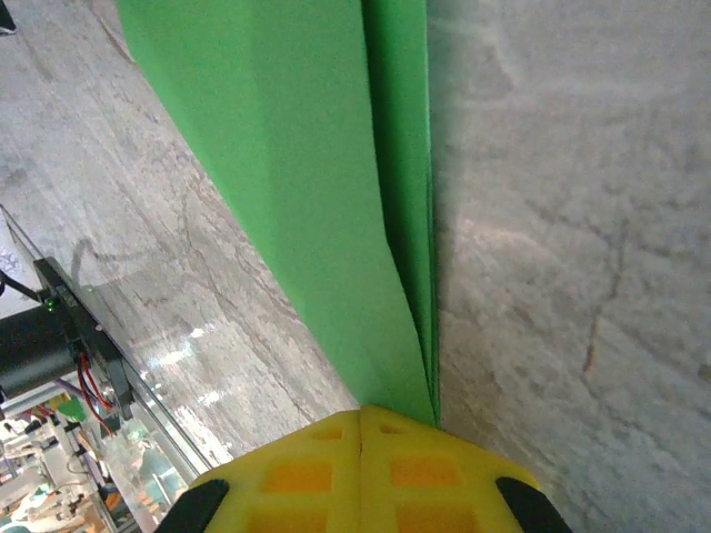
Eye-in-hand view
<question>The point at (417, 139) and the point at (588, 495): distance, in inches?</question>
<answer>Just about 2.2 inches.</answer>
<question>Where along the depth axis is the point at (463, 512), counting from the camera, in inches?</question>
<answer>It's roughly 2.3 inches from the lens.</answer>
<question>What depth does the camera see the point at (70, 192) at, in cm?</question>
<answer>Estimated at 23.0 centimetres.</answer>
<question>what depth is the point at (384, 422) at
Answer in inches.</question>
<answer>Roughly 3.2 inches from the viewpoint.</answer>
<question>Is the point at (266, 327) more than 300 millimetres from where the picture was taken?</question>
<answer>no</answer>
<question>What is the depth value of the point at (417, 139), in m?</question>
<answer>0.058 metres or so.</answer>
